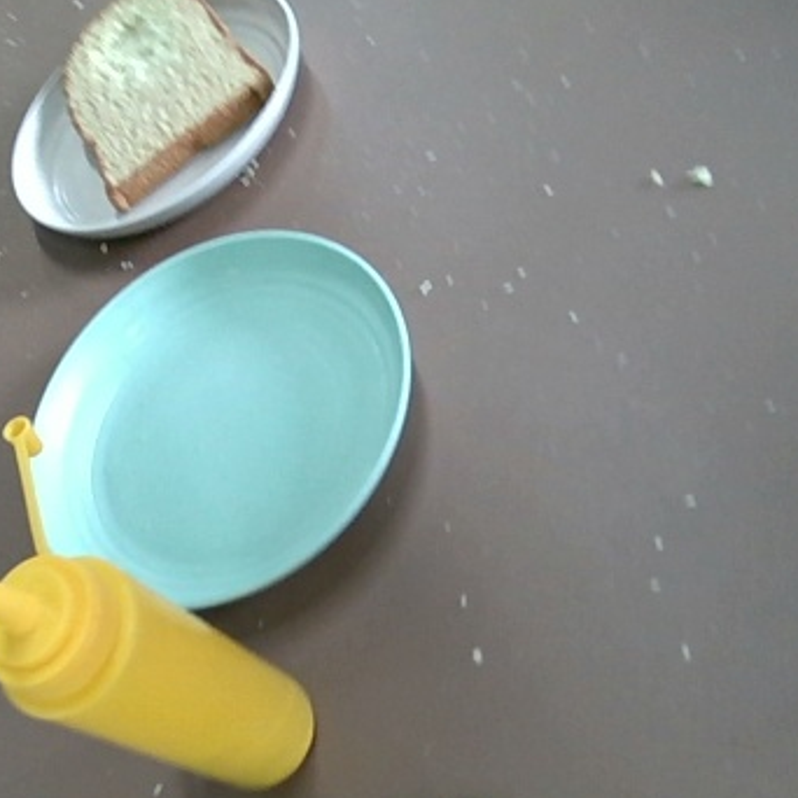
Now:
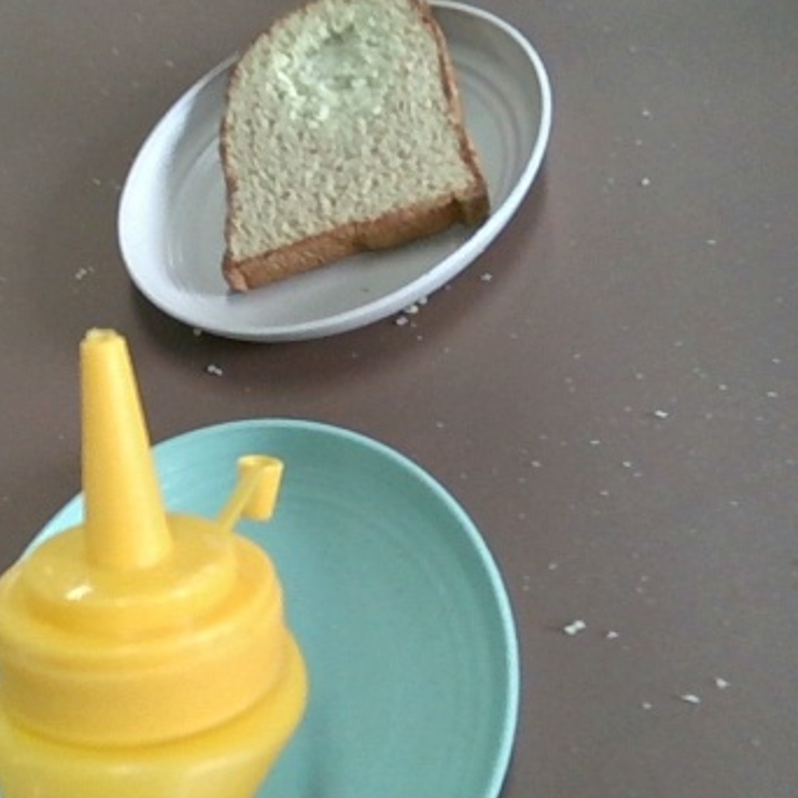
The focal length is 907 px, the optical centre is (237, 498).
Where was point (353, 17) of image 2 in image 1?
[137, 10]
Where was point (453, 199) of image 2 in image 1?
[251, 91]
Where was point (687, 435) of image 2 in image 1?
[450, 160]
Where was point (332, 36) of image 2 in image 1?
[126, 27]
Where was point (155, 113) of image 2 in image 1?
[12, 134]
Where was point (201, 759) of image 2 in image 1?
moved
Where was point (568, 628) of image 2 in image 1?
[422, 290]
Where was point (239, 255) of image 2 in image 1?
[116, 182]
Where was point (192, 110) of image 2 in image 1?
[42, 114]
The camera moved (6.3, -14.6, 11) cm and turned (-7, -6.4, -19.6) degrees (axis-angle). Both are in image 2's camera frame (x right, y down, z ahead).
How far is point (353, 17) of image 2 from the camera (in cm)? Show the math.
Same point in image 1: (137, 10)
Lens distortion: small
Without the rotation = (137, 10) rotated by (7, 6.4, 19.6) degrees = (436, -133)
Disparity in y = -133 - 17 = -150 px
Pixels from centre = -133 - 498 = -631 px
Depth = (focal length × move down - pixels from centre × move ahead) / disparity = (907 × (-14.6) - (-631) × 11) / (-150) = (-13242.2 - (-6941)) / (-150) = -6301.2 / (-150) = 42.0 cm
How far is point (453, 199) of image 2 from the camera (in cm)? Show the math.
Same point in image 1: (251, 91)
Lens distortion: small
Without the rotation = (251, 91) rotated by (7, 6.4, 19.6) degrees = (523, -8)
Disparity in y = -8 - 199 = -207 px
Pixels from centre = -8 - 498 = -506 px
Depth = (focal length × move down - pixels from centre × move ahead) / disparity = (907 × (-14.6) - (-506) × 11) / (-207) = (-13242.2 - (-5566)) / (-207) = -7676.2 / (-207) = 37.1 cm
